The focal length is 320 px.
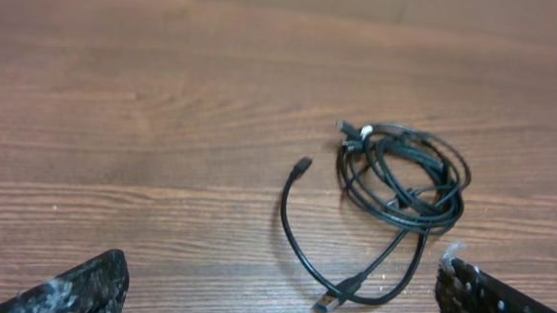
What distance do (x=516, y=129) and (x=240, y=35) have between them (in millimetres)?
404

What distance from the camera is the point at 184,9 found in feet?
1.606

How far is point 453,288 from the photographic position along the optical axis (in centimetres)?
8.5

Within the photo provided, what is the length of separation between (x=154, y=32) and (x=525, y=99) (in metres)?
0.550

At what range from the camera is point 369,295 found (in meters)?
0.246

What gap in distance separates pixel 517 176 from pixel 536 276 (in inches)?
4.91

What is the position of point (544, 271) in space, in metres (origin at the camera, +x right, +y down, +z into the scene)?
(0.246, 0.106, 0.282)

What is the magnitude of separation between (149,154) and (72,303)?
246 mm

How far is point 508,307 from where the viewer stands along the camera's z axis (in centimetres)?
6.5

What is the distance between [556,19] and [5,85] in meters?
0.883

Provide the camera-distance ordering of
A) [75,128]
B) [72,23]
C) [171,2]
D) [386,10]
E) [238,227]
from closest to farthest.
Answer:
[238,227], [75,128], [72,23], [171,2], [386,10]

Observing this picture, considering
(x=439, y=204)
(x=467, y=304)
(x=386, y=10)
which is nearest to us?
(x=467, y=304)

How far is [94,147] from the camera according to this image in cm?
30.0

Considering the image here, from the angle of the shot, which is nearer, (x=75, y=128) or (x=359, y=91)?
(x=75, y=128)

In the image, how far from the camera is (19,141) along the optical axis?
0.958 feet

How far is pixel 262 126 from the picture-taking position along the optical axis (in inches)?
13.74

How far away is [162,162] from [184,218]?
65mm

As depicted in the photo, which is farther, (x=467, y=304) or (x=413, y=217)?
(x=413, y=217)

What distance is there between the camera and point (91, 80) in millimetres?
358

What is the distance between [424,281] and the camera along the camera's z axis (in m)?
0.260

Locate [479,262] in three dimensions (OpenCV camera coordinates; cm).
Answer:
(18.1, 9.6, 27.8)

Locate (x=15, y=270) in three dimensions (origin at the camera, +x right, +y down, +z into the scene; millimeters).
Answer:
(-184, 80, 224)

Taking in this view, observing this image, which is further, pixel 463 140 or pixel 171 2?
pixel 171 2
